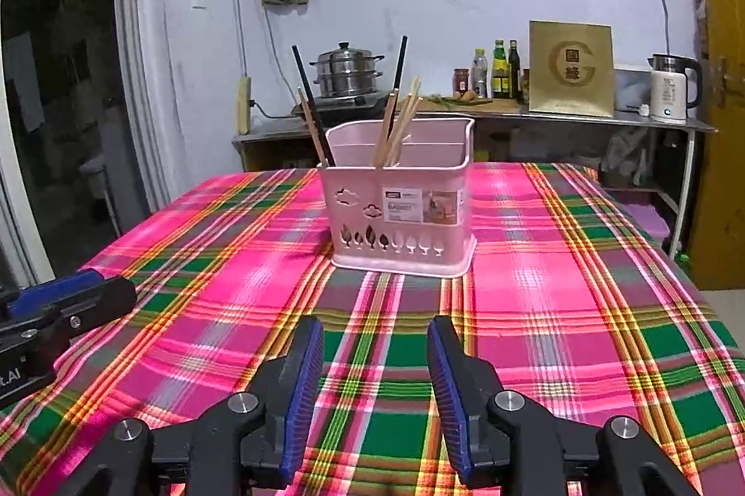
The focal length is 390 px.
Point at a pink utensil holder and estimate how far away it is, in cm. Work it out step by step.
Location: (401, 218)
Edge pixels: (325, 200), (469, 196)
Size in pixels = sqrt((469 - 325)^2 + (200 - 196)^2) = 144 px
True size ≈ 14.2 cm
Distance = focal length * true size / size in pixels = 390 * 14.2 / 144 = 38.5 cm
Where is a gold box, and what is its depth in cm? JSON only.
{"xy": [570, 54], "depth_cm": 103.7}
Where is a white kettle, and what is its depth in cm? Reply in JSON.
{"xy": [668, 97], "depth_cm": 97.0}
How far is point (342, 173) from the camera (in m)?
0.37
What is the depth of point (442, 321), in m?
0.12
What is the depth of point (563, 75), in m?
1.08
